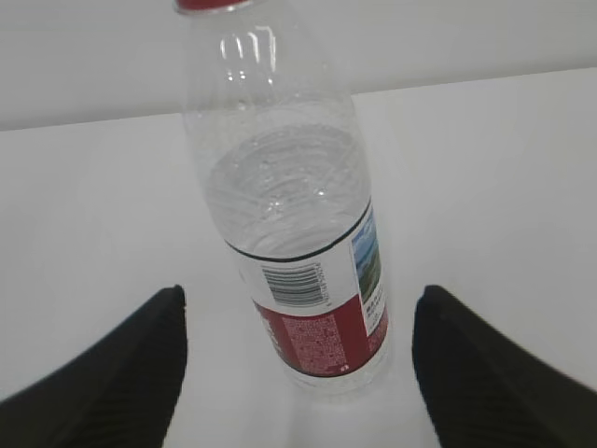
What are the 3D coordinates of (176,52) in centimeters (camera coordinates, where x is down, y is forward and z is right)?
(-15.7, 46.8, -12.6)

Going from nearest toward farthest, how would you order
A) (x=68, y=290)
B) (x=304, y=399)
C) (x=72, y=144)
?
(x=304, y=399) → (x=68, y=290) → (x=72, y=144)

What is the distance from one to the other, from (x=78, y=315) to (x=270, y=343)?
145 millimetres

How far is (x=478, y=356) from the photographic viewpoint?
8.3 centimetres

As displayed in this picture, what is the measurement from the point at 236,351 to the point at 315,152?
15.4 cm

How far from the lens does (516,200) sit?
32.9 cm

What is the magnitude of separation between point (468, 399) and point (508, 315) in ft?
0.65

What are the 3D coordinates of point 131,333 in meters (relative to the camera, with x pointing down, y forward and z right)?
(0.025, 0.091, -0.033)

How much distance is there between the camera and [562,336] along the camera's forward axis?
248mm

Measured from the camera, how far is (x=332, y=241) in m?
0.17

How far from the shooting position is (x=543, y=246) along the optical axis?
294mm

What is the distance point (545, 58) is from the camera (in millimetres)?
435

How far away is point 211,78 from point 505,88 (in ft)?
0.96

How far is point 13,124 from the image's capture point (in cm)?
55.9

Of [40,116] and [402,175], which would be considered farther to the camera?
[40,116]

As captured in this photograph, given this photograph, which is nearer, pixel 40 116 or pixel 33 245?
pixel 33 245

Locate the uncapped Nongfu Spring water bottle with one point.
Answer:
[290, 234]

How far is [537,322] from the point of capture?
256mm
